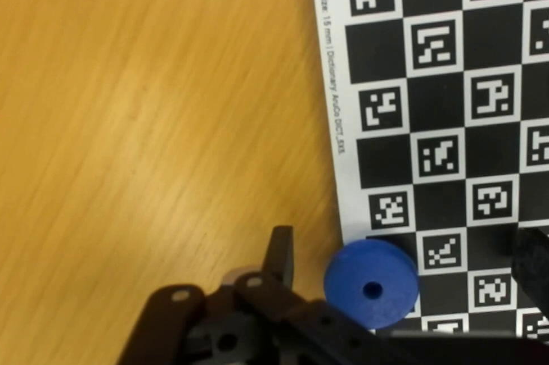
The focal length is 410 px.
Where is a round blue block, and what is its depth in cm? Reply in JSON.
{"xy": [372, 272], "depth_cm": 16.2}
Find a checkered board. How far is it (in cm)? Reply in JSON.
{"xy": [476, 157], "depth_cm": 15.5}
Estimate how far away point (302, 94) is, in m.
0.155
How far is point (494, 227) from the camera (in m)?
0.164
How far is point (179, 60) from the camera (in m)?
0.150
